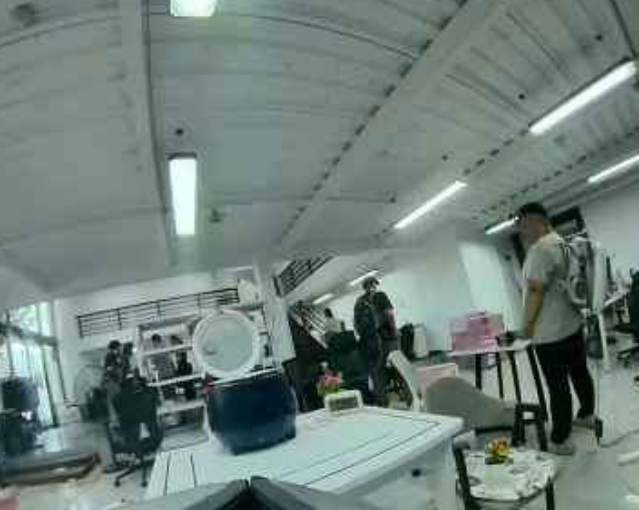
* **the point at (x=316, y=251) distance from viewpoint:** 5.0 m.
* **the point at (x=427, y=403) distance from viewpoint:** 1.0 m.
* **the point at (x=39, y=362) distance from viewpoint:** 2.8 m.
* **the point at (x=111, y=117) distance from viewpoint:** 1.6 m.
